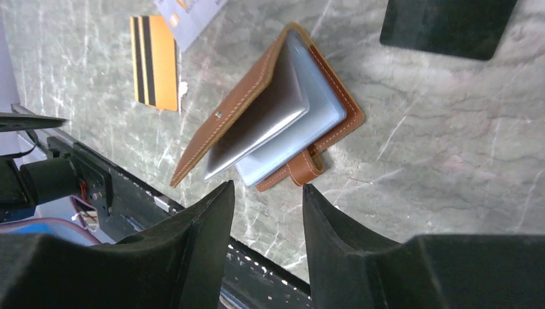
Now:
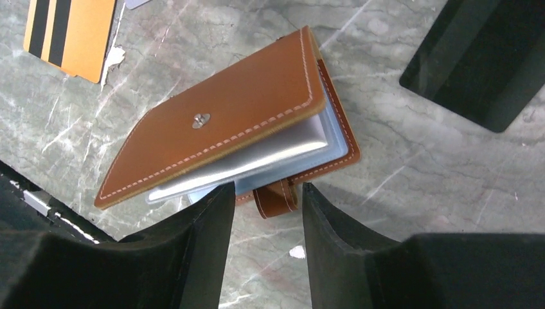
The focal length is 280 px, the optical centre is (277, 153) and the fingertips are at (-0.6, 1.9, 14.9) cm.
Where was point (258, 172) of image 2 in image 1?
[262, 144]
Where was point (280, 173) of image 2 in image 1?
[293, 145]
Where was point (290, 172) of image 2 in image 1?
[303, 143]
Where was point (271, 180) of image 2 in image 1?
[292, 153]
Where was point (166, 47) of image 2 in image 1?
[210, 72]
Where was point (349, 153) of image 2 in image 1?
[351, 116]
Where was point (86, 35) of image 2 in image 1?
[164, 80]
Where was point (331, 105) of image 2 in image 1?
[327, 79]
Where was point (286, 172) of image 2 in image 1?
[299, 143]
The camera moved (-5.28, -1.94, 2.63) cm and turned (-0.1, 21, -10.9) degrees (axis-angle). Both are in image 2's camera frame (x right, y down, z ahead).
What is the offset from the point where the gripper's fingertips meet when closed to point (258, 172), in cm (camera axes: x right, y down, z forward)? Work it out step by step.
Match in image 1: (262, 144)
Lens distortion: small
Without the rotation = (262, 144) rotated by (0.1, -21, 10.9) degrees = (155, 129)
Shift in x = 155 - 258 = -103 px
Pixels from centre = 155 - 277 = -122 px
Depth = (focal length * move right - pixels from centre * move ahead) / shift = (280 * (-5.28) - (-122) * 2.63) / (-103) = (-1478.4 - (-320.86)) / (-103) = -1157.54 / (-103) = 11.2 cm
Right of the camera = (x - centre x) * depth / focal length = (258 - 277) * 11.2 / 280 = -0.8 cm
Down from the camera = (y - centre y) * depth / focal length = (172 - 153) * 11.2 / 280 = 0.8 cm
Offset = (right, down, depth) - fingertips = (-0.8, 0.8, 11.2) - (-0.6, 1.9, 14.9) = (-0.2, -1.1, -3.7) cm
Between the fingers? no
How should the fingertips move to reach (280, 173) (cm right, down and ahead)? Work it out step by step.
Match in image 1: (293, 145)
Lens distortion: small
Without the rotation = (293, 145) rotated by (0.1, -21, 10.9) degrees = (190, 137)
Shift in x = 190 - 280 = -90 px
Pixels from centre = 190 - 277 = -87 px
Depth = (focal length * move right - pixels from centre * move ahead) / shift = (280 * (-5.28) - (-87) * 2.63) / (-90) = (-1478.4 - (-228.81)) / (-90) = -1249.59 / (-90) = 13.9 cm
Right of the camera = (x - centre x) * depth / focal length = (280 - 277) * 13.9 / 280 = 0.1 cm
Down from the camera = (y - centre y) * depth / focal length = (173 - 153) * 13.9 / 280 = 1.0 cm
Offset = (right, down, depth) - fingertips = (0.1, 1.0, 13.9) - (-0.6, 1.9, 14.9) = (0.7, -0.9, -1.0) cm
Between the fingers? maybe
